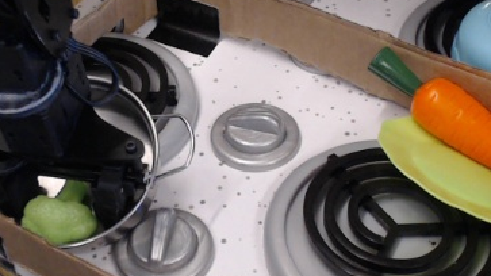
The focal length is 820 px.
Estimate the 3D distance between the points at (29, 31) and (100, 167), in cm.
9.2
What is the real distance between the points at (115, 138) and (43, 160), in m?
0.04
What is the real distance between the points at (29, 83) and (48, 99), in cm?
1.2
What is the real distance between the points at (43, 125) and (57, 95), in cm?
1.6
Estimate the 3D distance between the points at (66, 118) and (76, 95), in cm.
1.4
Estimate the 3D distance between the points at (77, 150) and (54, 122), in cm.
2.3
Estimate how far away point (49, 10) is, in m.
0.34
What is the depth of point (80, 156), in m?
0.39
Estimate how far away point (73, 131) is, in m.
0.40
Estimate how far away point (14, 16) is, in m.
0.34
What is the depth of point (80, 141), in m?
0.40
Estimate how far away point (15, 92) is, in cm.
36.0
